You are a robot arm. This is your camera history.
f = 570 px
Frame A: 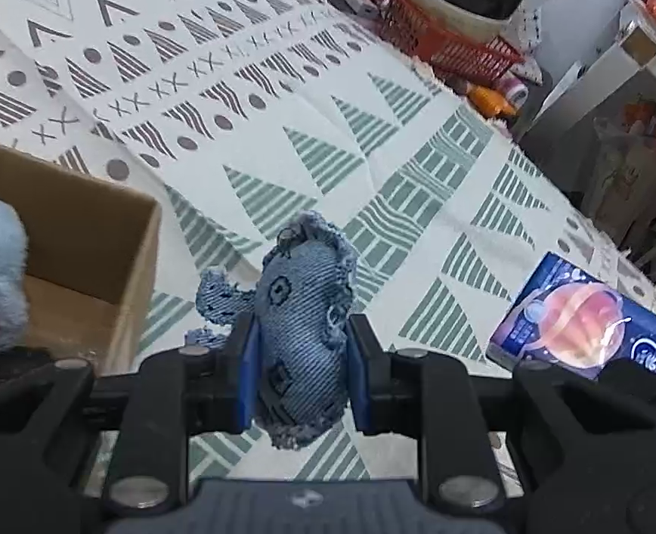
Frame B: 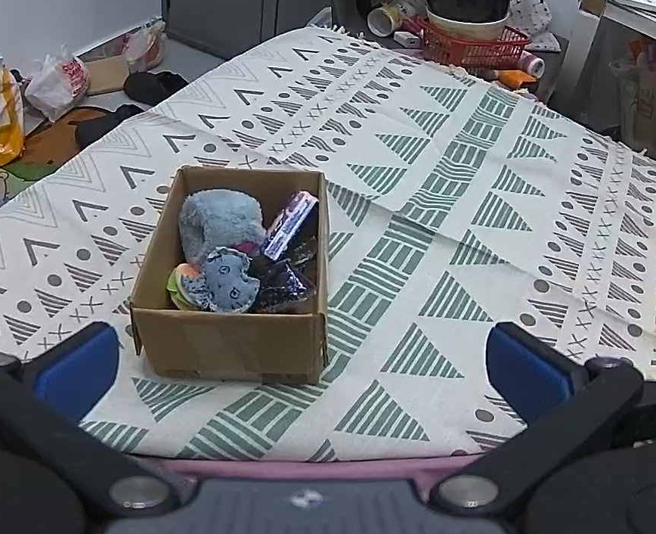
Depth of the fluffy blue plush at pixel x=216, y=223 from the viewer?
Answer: around 50.1 cm
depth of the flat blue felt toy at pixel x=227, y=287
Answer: around 49.1 cm
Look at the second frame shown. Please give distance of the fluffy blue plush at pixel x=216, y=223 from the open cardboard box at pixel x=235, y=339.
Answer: around 12.6 cm
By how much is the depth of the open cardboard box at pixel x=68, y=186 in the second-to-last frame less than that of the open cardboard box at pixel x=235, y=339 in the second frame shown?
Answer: 17.8 cm
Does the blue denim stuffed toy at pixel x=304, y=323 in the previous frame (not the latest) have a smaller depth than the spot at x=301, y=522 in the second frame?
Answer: nope
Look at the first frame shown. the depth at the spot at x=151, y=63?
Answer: around 44.4 cm
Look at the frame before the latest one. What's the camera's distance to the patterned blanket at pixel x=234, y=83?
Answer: around 47.3 cm
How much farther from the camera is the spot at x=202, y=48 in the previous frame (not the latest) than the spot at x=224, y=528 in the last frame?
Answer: 42.0 cm
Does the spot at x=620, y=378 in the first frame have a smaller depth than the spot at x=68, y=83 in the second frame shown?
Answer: yep
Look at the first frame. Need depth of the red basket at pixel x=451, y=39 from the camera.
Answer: around 62.4 cm
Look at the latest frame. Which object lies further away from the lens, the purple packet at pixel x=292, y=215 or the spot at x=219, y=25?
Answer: the spot at x=219, y=25
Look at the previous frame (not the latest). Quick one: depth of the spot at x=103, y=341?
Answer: around 29.1 cm
